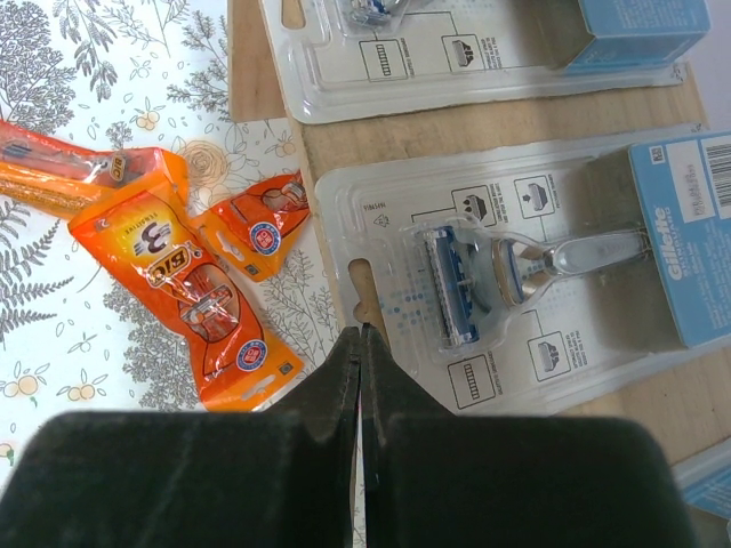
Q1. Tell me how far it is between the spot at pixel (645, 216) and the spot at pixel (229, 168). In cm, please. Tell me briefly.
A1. About 29.6 cm.

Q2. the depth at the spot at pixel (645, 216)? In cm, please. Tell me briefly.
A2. Depth: 17.1 cm.

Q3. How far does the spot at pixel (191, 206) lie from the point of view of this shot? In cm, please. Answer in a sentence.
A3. Its depth is about 34.6 cm.

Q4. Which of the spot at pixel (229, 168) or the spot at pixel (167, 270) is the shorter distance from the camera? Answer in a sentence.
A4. The nearer one is the spot at pixel (167, 270).

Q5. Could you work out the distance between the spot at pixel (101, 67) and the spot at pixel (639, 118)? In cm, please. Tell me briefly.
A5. Somewhere around 36.8 cm.

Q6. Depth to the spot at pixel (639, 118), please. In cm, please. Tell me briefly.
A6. Somewhere near 20.4 cm.

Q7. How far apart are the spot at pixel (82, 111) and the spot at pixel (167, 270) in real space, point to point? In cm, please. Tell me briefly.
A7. Best guess: 14.7 cm.

